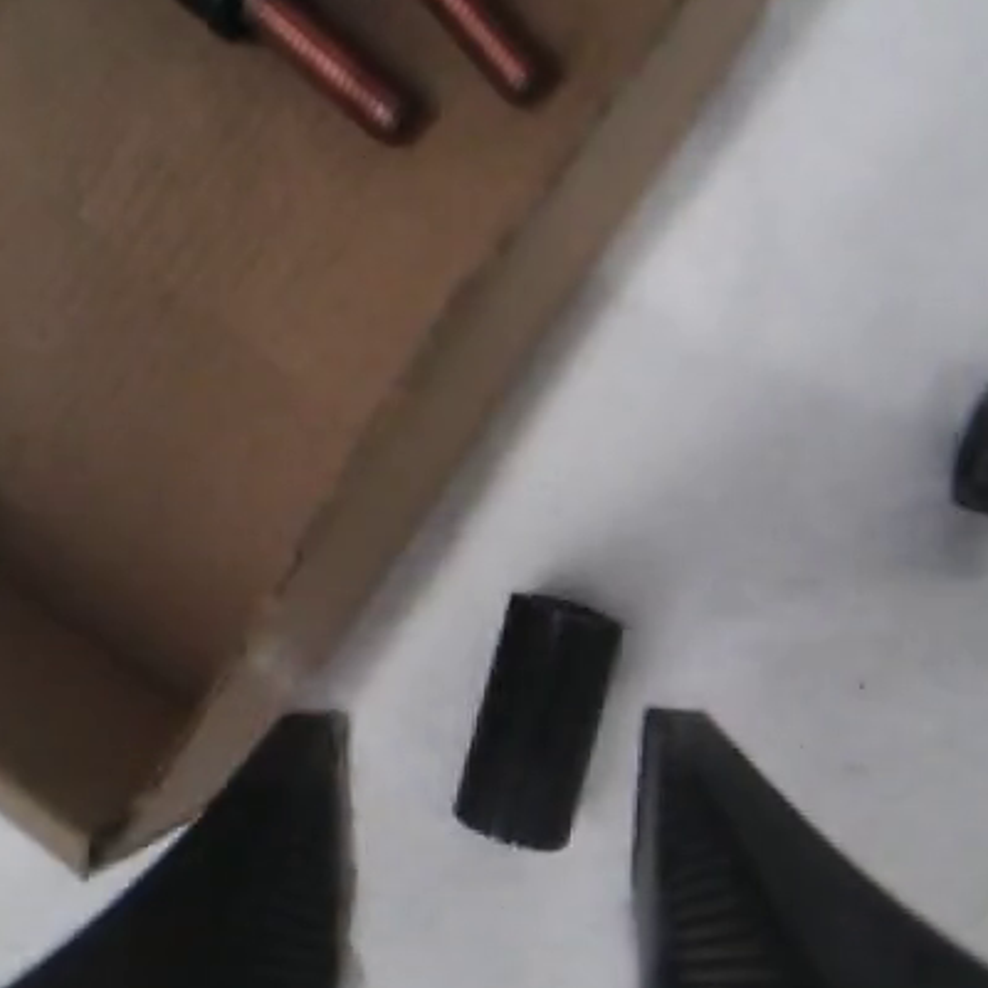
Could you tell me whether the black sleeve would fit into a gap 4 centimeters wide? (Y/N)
Y
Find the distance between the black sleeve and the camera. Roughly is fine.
~17 centimeters
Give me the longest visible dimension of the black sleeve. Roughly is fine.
~4 centimeters
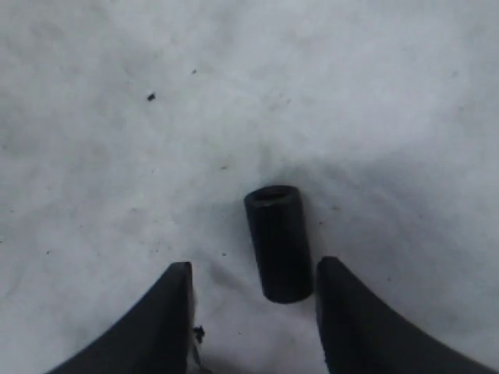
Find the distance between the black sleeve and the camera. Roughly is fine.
~12 centimeters
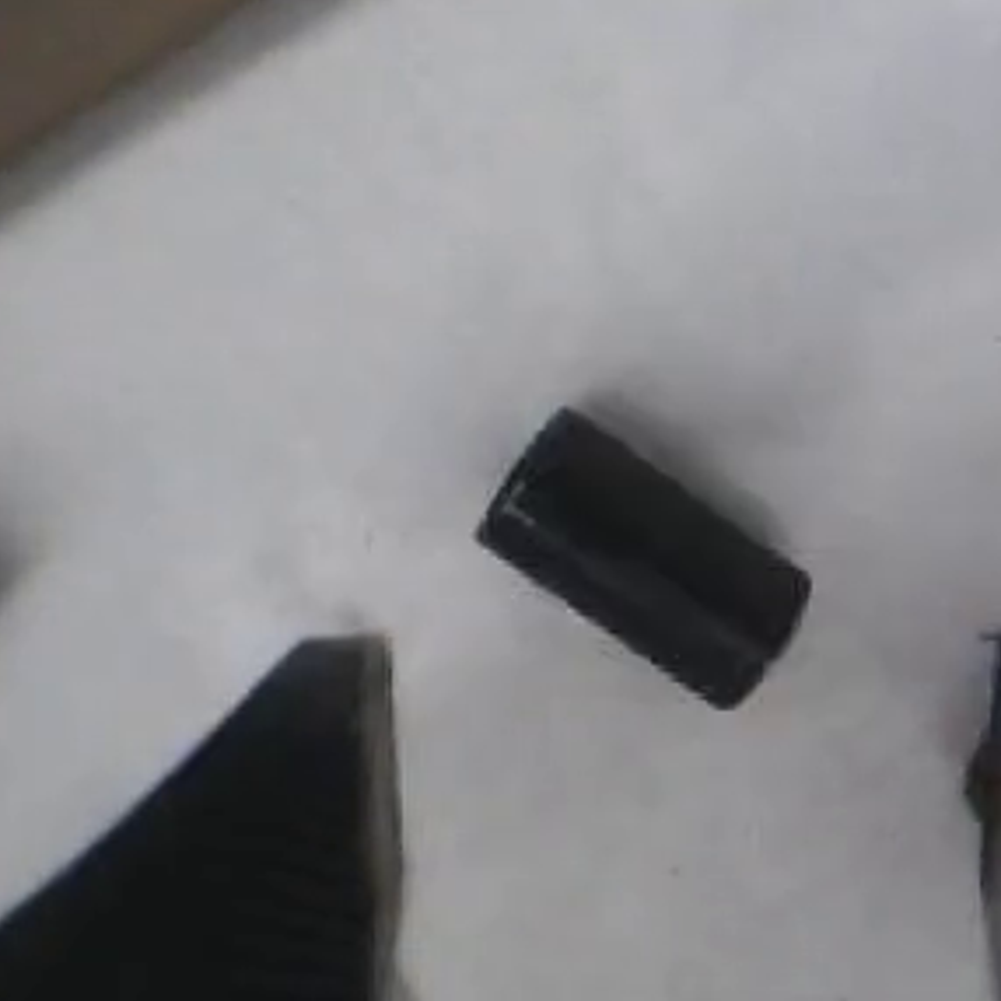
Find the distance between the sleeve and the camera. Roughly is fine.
~18 centimeters
